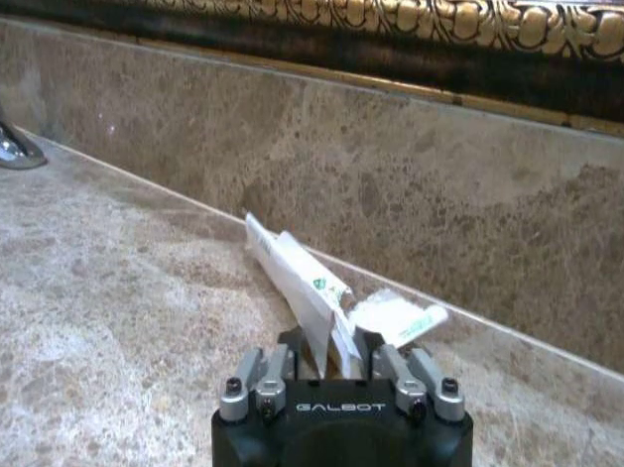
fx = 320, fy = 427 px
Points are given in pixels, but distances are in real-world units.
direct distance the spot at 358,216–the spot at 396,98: 8.2 cm.
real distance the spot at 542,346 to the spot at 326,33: 25.3 cm.
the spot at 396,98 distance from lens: 25.8 cm.
